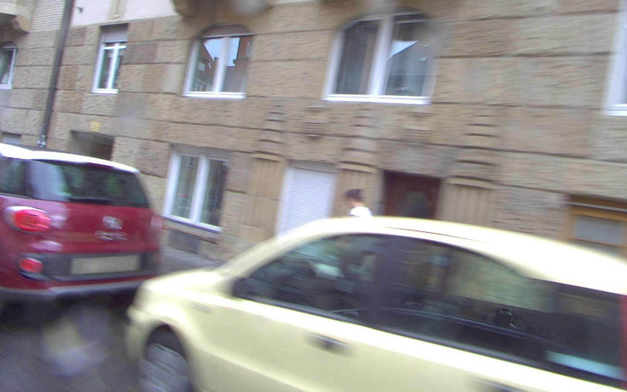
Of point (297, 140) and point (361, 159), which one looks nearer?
point (361, 159)

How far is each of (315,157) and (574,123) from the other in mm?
3989

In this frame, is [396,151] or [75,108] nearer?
[396,151]

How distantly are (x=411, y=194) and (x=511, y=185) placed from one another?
172cm

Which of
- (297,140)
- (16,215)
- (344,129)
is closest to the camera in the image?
(16,215)

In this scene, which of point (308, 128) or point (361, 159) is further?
point (308, 128)

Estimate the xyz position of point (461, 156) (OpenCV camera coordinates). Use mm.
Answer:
(2145, -548, 6057)

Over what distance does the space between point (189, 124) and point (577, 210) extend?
24.9 ft

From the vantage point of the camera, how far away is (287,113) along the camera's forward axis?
7.96 metres

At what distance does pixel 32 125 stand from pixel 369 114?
37.1ft

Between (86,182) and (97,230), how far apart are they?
1.51 feet

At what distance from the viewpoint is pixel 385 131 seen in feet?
22.5

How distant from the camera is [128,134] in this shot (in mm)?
10593

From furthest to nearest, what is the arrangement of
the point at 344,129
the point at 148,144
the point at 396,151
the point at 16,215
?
1. the point at 148,144
2. the point at 344,129
3. the point at 396,151
4. the point at 16,215

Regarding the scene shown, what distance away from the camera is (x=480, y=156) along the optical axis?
584 centimetres

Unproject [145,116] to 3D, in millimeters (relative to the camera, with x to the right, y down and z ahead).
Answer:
(-3980, -1820, 10267)

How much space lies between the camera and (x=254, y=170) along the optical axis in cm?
816

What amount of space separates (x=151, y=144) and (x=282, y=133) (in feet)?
12.6

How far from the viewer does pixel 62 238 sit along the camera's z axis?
155 inches

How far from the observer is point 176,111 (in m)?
9.72

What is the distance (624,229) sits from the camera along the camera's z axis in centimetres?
520

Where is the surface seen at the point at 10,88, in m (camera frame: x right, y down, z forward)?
(-10.23, -3.50, 14.77)

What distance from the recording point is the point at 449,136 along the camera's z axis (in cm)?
630
